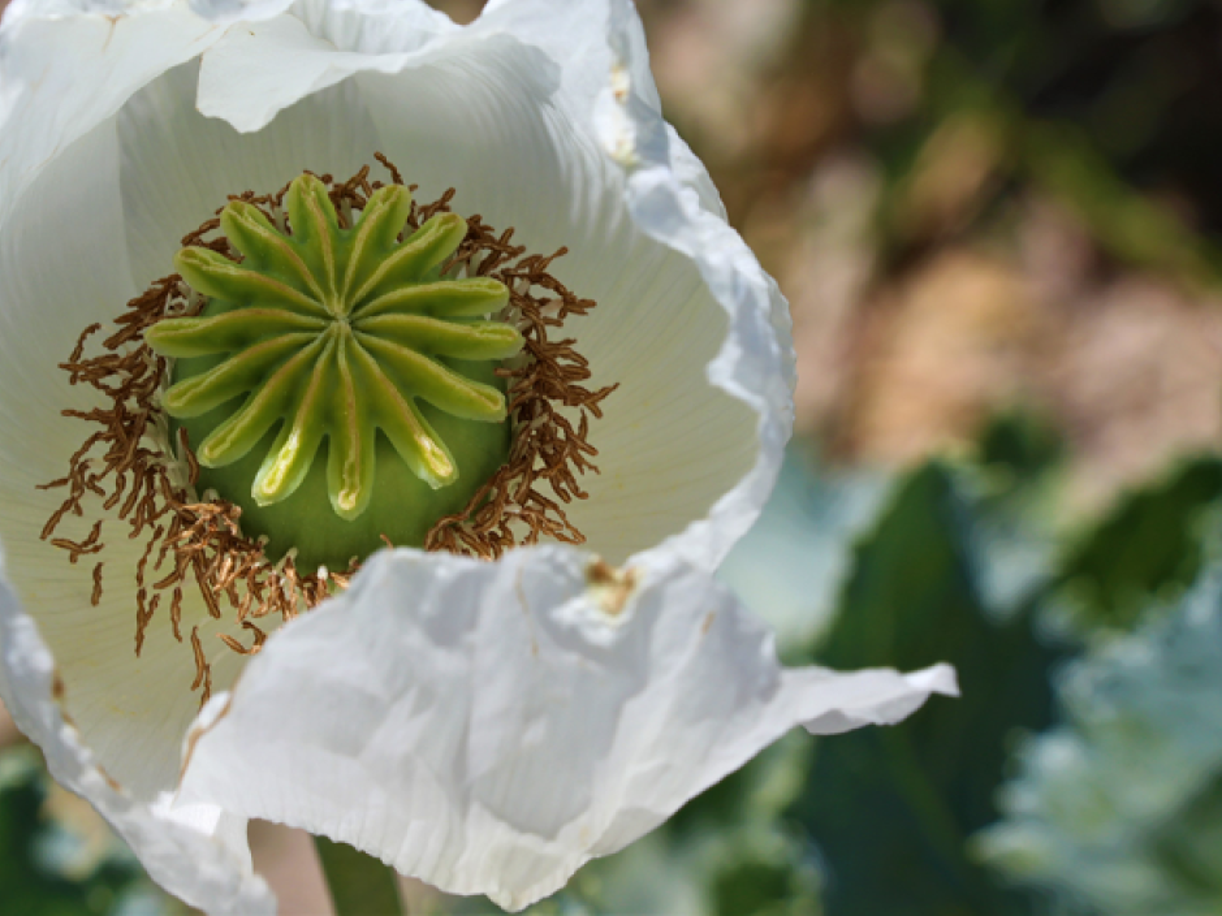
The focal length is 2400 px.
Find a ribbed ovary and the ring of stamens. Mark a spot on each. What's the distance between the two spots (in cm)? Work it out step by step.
Ribbed ovary: at (336, 341), depth ≈ 16.1 cm
Ring of stamens: at (212, 530), depth ≈ 15.9 cm
Offset across the image ≈ 1.5 cm
Depth offset = 16.1 - 15.9 = 0.2 cm
Distance = √(offset across the image² + depth offset²) = √(1.5² + 0.2²) = 1.5 cm
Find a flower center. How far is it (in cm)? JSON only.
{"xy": [333, 388], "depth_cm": 15.9}
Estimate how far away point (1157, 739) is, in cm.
16.9
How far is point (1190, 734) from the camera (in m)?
0.17
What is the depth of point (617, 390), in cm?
16.4
